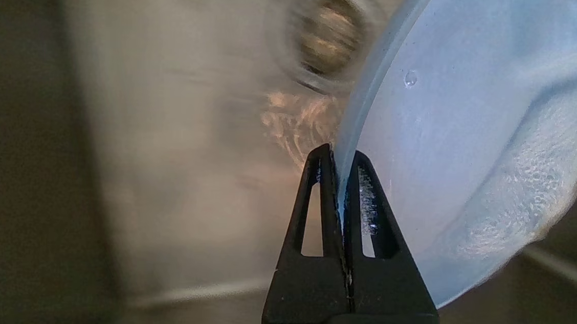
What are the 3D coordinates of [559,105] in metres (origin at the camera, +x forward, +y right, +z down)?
(0.183, 0.156, -0.032)

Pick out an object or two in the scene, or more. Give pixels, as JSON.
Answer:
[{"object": "thin plate", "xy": [474, 136]}]

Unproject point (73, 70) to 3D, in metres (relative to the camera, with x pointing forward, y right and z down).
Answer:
(0.298, -0.188, -0.080)

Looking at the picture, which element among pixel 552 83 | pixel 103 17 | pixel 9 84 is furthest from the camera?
pixel 103 17

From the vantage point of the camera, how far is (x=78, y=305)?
0.899 feet

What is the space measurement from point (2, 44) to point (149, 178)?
151 millimetres

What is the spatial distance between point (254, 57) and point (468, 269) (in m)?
0.269

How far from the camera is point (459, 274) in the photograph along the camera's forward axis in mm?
200

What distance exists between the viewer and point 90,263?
0.993 ft

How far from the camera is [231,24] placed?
333mm

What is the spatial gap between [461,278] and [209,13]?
311mm

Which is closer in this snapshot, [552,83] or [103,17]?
[552,83]

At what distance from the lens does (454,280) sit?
197 mm

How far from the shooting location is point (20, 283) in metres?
0.215

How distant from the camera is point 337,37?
0.360 metres

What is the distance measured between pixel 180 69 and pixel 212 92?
0.036m

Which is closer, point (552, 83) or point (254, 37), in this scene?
point (552, 83)

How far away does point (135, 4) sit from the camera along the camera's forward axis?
31.1cm
